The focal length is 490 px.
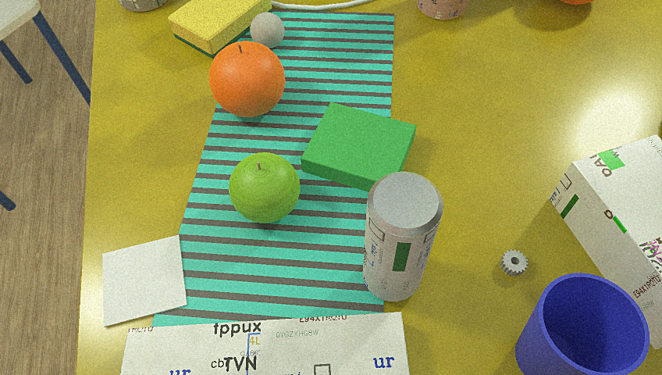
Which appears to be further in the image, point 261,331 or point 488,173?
point 488,173

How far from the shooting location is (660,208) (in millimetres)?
408

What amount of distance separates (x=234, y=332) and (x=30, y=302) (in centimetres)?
114.6

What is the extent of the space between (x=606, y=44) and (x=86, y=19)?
1900 millimetres

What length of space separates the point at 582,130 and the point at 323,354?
0.374 m

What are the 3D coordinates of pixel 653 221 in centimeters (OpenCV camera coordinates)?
(26.6, 2.8, 40.2)

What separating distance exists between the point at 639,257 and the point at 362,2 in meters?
0.458

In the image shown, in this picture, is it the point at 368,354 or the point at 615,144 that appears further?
the point at 615,144

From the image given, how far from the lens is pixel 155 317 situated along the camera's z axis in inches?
17.10

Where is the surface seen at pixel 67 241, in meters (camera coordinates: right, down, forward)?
(-0.744, 0.153, 1.376)

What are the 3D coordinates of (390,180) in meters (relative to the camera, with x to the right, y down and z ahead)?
(0.042, -0.005, 0.346)

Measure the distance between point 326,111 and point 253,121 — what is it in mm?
89

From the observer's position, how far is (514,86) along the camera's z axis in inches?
22.65

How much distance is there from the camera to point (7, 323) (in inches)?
49.32

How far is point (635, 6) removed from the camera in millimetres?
647

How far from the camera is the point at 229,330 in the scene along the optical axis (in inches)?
15.78

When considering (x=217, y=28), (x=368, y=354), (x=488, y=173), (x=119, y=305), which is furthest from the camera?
(x=217, y=28)

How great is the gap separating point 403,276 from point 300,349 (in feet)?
0.330

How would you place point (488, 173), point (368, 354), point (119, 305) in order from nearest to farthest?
1. point (368, 354)
2. point (119, 305)
3. point (488, 173)

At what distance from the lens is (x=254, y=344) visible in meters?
0.394

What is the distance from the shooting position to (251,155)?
1.503 feet

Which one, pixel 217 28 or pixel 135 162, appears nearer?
pixel 135 162

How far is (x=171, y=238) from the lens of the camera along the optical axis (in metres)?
0.475
